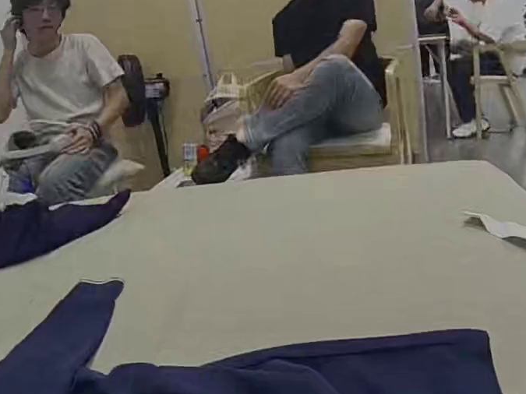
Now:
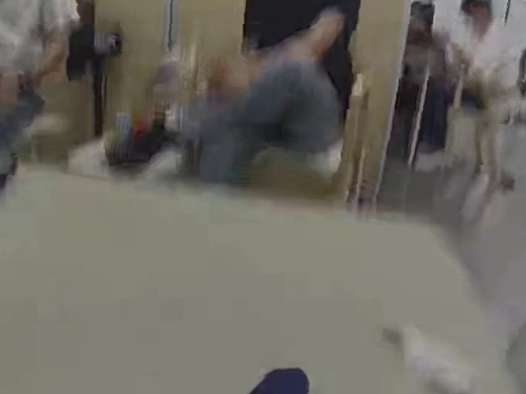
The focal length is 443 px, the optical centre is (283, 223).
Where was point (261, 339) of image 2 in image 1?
[378, 247]
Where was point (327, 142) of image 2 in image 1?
[375, 125]
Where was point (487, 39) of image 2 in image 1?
[489, 4]
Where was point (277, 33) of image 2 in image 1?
[308, 49]
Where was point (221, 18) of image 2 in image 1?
[250, 46]
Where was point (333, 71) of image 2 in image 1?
[364, 65]
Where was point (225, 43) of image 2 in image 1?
[261, 67]
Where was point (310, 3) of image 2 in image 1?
[331, 14]
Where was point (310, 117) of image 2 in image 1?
[355, 107]
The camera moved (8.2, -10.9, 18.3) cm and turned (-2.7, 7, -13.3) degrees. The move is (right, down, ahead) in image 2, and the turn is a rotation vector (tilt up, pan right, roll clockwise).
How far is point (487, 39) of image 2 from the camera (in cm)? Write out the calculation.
Match in image 1: (489, 4)
Lens distortion: too large to triangulate
Depth by eye ~ 261.3 cm
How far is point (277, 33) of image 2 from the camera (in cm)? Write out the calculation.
Match in image 1: (308, 49)
Lens distortion: too large to triangulate
Depth by eye ~ 138.2 cm
